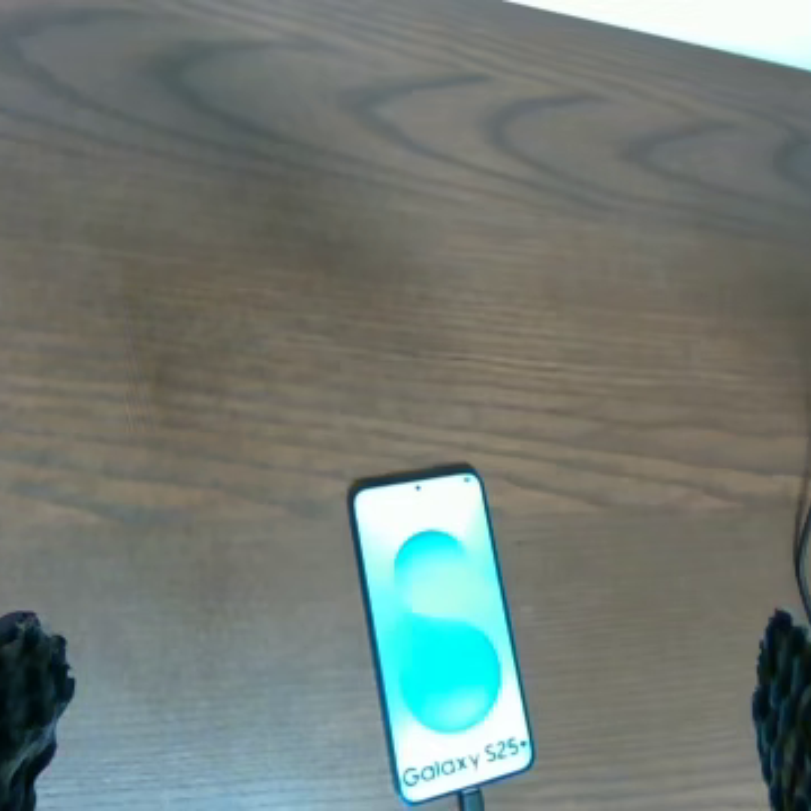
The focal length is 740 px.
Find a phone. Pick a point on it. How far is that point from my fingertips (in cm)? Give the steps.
Where the fingertips would meet: at (410, 665), depth ≈ 9.5 cm
Phone: at (440, 622), depth ≈ 37.7 cm
Forward = object depth - fingertip depth = 37.7 - 9.5 = 28.2 cm
Right of the fingertips ≈ 1.2 cm
Down from the fingertips ≈ 7.8 cm
Straight-line distance = √(forward² + right² + down²) = √(28.2² + 1.2² + 7.8²) = 29.3 cm
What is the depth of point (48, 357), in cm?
35.3
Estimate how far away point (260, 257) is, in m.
0.400
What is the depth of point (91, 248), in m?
0.371
